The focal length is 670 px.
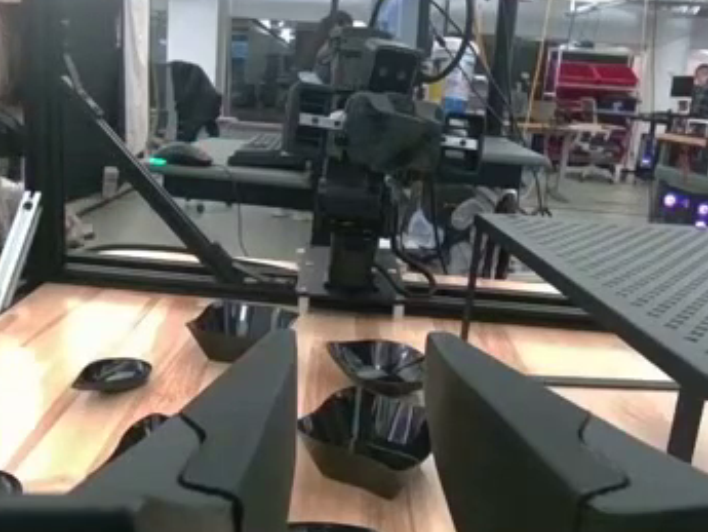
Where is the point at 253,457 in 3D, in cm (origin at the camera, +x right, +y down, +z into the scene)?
(-1.0, 1.9, 6.7)

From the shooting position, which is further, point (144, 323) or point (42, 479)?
point (144, 323)

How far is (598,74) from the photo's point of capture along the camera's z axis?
4161 mm

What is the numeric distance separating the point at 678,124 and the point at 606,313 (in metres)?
4.552

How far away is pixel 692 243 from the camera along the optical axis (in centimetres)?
54.3

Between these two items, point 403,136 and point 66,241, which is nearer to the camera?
point 403,136

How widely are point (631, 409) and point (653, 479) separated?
540 millimetres

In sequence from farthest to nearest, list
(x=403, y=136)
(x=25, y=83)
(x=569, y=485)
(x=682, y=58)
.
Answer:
1. (x=682, y=58)
2. (x=25, y=83)
3. (x=403, y=136)
4. (x=569, y=485)

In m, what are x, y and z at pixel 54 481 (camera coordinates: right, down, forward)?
(-0.175, 0.126, 0.381)

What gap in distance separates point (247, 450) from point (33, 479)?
376 mm

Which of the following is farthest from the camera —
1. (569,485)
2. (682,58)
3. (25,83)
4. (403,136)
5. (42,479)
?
(682,58)

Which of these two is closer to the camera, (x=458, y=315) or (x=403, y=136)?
(x=403, y=136)

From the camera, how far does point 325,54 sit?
58.7cm

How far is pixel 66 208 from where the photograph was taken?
2.379 ft

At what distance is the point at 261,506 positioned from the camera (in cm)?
7.2

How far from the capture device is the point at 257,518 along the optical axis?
0.227 feet

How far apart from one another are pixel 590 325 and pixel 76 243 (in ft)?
1.901

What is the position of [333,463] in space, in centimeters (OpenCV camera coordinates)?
(-1.4, 12.4, 42.8)

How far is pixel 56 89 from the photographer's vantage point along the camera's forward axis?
678 mm

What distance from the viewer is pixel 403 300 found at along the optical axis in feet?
2.321

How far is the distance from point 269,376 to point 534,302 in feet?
2.272

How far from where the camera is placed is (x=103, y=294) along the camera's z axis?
0.658m

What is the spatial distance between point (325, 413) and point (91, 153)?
1.513ft
